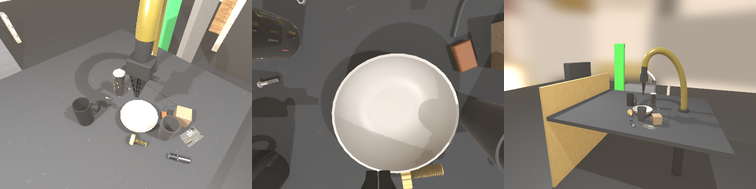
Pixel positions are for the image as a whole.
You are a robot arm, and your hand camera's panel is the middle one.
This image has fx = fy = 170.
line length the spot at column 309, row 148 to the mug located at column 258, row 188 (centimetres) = 7.8
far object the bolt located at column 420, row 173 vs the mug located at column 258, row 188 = bolt
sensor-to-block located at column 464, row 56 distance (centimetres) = 22.4
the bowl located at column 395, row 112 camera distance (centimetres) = 25.0
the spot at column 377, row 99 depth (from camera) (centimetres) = 24.5
